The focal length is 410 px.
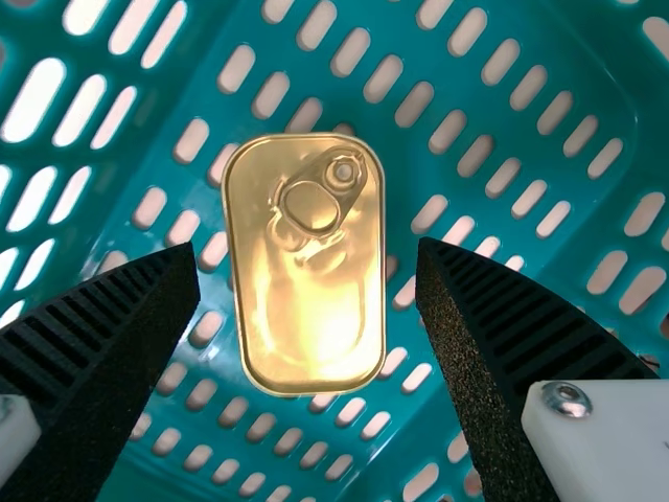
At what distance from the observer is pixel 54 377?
0.08 m

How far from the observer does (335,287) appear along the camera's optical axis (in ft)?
0.51

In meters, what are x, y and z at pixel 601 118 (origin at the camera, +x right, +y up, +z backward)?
(0.125, 0.059, -0.188)

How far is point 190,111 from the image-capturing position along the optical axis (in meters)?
0.18

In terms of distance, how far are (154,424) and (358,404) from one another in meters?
0.11

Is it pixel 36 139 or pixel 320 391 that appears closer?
pixel 36 139

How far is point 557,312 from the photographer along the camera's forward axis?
9.2 centimetres

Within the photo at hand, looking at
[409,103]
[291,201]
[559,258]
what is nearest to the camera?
[291,201]

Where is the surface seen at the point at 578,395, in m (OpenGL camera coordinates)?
(0.039, -0.024, -0.065)

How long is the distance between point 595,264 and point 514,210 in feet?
0.14

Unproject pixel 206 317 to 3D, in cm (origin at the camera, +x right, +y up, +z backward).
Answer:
(-6.5, -3.7, -20.6)

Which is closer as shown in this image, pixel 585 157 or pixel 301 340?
pixel 301 340

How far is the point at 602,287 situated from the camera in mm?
183

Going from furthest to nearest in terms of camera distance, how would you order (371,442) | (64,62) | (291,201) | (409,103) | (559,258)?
(371,442)
(559,258)
(409,103)
(291,201)
(64,62)

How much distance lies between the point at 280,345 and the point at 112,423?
7.7 centimetres

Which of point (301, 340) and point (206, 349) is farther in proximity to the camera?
point (206, 349)

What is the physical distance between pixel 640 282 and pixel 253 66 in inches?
7.53

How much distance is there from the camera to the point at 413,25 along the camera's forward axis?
0.17m

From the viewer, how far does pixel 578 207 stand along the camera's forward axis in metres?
0.20

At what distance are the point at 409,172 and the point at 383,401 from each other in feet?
0.41

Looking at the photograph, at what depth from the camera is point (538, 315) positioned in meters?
0.09

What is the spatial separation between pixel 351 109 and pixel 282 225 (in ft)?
0.23

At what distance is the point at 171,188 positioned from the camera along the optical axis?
18.8cm
